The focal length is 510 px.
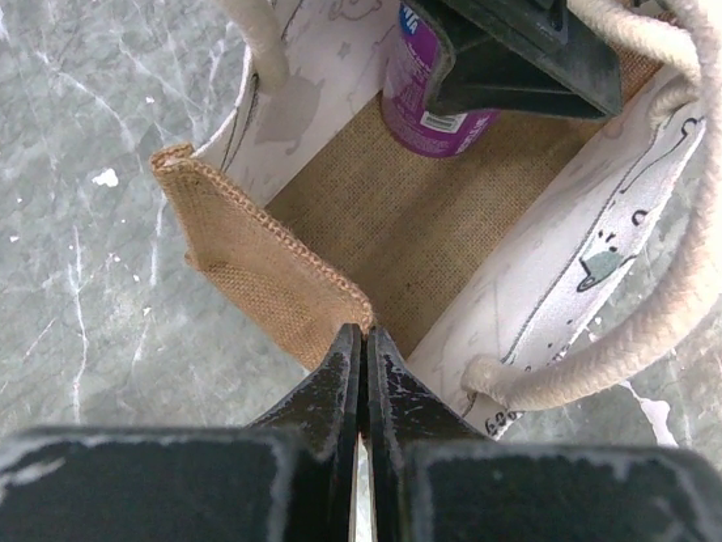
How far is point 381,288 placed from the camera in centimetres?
29.7

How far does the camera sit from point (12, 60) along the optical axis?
1.014 ft

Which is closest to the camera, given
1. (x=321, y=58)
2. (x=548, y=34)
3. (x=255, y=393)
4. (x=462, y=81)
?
(x=548, y=34)

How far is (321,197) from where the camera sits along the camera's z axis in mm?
301

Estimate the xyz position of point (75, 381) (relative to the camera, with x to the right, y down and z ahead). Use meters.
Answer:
(-0.162, 0.063, 0.291)

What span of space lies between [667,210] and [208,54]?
298 mm

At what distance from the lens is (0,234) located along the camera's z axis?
29.8cm

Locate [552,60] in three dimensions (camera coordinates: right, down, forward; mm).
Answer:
(51, -56, 135)

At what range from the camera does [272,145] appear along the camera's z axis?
0.25 meters

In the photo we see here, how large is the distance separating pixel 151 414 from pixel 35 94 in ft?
0.66

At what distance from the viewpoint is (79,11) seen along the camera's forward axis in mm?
314

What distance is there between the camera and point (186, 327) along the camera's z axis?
296mm

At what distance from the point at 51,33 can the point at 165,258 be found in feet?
0.51

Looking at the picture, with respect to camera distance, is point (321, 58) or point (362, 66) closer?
point (321, 58)

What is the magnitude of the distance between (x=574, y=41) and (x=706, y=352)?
247 millimetres

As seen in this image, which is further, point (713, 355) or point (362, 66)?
point (713, 355)

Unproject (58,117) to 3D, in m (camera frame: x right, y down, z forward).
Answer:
(-0.180, -0.091, 0.306)

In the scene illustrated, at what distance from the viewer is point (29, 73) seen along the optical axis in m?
0.31

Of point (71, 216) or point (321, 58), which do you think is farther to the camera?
point (71, 216)

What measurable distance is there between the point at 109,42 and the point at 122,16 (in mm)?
18

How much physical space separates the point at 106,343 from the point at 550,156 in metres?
0.28

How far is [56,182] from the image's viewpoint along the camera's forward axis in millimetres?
302

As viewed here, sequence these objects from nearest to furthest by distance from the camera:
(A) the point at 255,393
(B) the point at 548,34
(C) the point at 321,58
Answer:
1. (B) the point at 548,34
2. (C) the point at 321,58
3. (A) the point at 255,393
